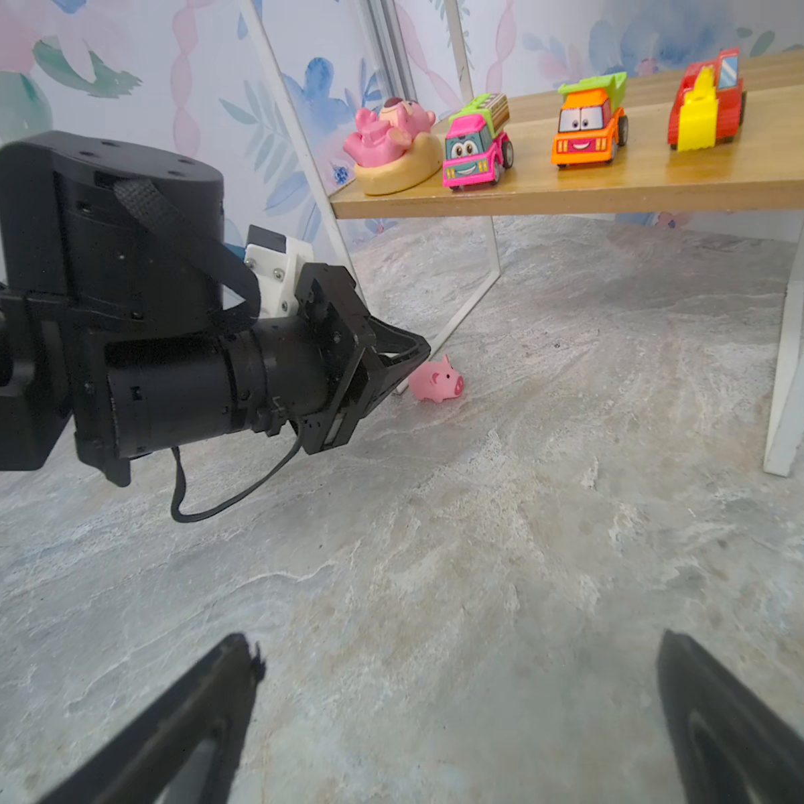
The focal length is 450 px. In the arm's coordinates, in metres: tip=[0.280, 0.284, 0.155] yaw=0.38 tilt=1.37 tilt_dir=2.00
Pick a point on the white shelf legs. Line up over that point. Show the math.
White shelf legs: pixel (801, 369)
Where the gripper would land: below the image
Offset right in the image: about 0.156 m
Offset up in the image: about 0.132 m
Image right, in the arm's axes = (cos(yaw), sin(yaw)) = (cos(0.38), sin(0.38)) = (0.929, 0.371)
Image up, in the arm's axes = (-sin(yaw), cos(yaw)) = (-0.371, 0.929)
Move = offset right * image right + offset up * image up = 0.156 * (0.929, 0.371) + 0.132 * (-0.371, 0.929) = (0.096, 0.181) m
Goal = tip + move = (0.280, 0.284) + (0.096, 0.181) = (0.376, 0.465) m
Length of the move = sqrt(0.096^2 + 0.181^2) = 0.205 m
Already lined up (within 0.02 m)? 0.205 >= 0.02, so no
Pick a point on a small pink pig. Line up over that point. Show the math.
Small pink pig: pixel (436, 379)
Where the gripper would land: below the image
Offset right in the image: about -0.040 m
Offset up in the image: about 0.255 m
Image right, in the arm's axes = (cos(yaw), sin(yaw)) = (cos(0.38), sin(0.38)) = (0.929, 0.371)
Image up, in the arm's axes = (-sin(yaw), cos(yaw)) = (-0.371, 0.929)
Move = offset right * image right + offset up * image up = -0.040 * (0.929, 0.371) + 0.255 * (-0.371, 0.929) = (-0.132, 0.222) m
Goal = tip + move = (0.280, 0.284) + (-0.132, 0.222) = (0.148, 0.506) m
Length of the move = sqrt((-0.132)^2 + 0.222^2) = 0.258 m
Already lined up (within 0.02 m)? 0.258 >= 0.02, so no
